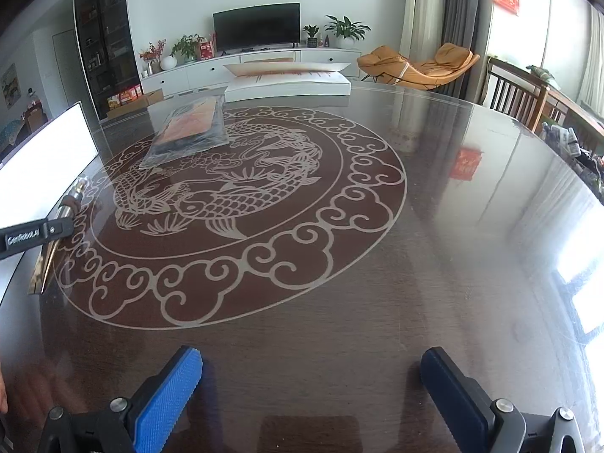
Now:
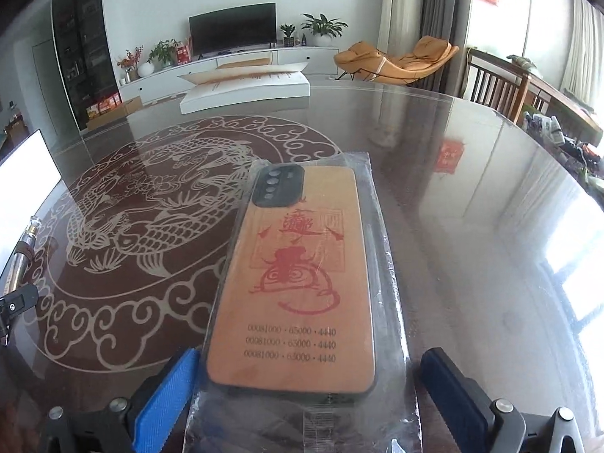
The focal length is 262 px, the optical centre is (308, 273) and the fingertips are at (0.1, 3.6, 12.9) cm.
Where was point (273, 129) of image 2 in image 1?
[323, 122]
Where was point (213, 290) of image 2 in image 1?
[294, 251]
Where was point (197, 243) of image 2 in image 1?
[270, 212]
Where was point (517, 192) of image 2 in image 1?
[532, 202]
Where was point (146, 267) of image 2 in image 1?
[217, 230]
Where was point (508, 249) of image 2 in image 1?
[520, 258]
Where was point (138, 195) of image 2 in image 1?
[196, 169]
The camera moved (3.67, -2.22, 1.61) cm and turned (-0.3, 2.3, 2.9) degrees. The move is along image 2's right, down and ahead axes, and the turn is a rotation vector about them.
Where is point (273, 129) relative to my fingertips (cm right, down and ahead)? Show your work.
In image 1: (323, 122)
Lens distortion: too large to triangulate
Depth ≈ 25.6 cm
Right of the camera ≈ -3.9 cm
Down from the camera ≈ -15.9 cm
Offset = (right, down, depth) − fingertips = (-3.9, -15.9, 25.6) − (0.1, 3.6, 12.9) = (-4.0, -19.5, 12.7) cm
Is that point where the fingertips would close? no
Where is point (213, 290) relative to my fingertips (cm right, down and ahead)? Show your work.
In image 1: (294, 251)
Lens distortion: small
Without the rotation = (294, 251) rotated by (0.3, -2.3, -2.9) degrees = (282, 251)
Disparity in x = 282 − 213 = 69 px
Pixels from centre = 282 − 308 = -26 px
Depth = (focal length × move right − pixels from centre × move ahead) / disparity = (262 × 3.67 − (-26) × 1.61) / 69 = (961.54 − (-41.86)) / 69 = 1003.4 / 69 = 14.5 cm
Right of the camera ≈ -5.5 cm
Down from the camera ≈ 1.0 cm
Offset = (right, down, depth) − fingertips = (-5.5, 1.0, 14.5) − (0.1, 3.6, 12.9) = (-5.6, -2.6, 1.6) cm
Is that point where the fingertips would close? no
